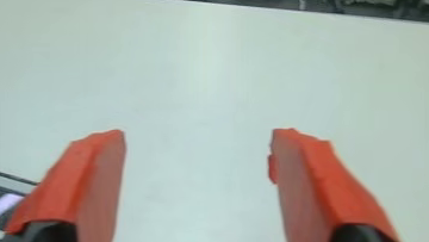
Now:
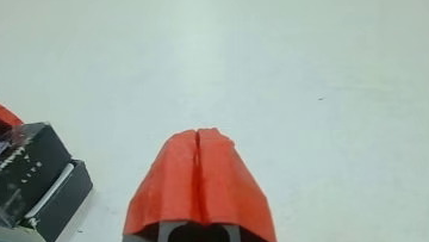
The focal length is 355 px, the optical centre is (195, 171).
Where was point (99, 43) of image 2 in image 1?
[113, 66]
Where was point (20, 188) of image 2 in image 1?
moved
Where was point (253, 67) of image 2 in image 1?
[255, 116]
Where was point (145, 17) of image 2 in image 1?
[161, 45]
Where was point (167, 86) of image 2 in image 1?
[172, 124]
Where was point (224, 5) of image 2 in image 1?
[237, 43]
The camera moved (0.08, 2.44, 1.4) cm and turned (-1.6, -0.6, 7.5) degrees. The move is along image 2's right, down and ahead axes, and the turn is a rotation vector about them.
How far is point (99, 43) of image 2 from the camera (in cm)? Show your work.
Match in image 1: (113, 66)
Lens distortion: small
Without the rotation = (113, 66) rotated by (1.6, 0.6, -7.5) degrees = (103, 67)
Parallax in y = 67 - 43 = 24 px
Pixels from centre = 67 - 171 = -104 px
Depth = (focal length * move down - pixels from centre * move ahead) / parallax = (355 * 2.44 - (-104) * 1.4) / 24 = (866.2 - (-145.6)) / 24 = 1011.8 / 24 = 42.2 cm
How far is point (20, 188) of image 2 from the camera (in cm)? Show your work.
Match in image 1: it moved, so can't triangulate
Estimated depth ≈ 17.0 cm
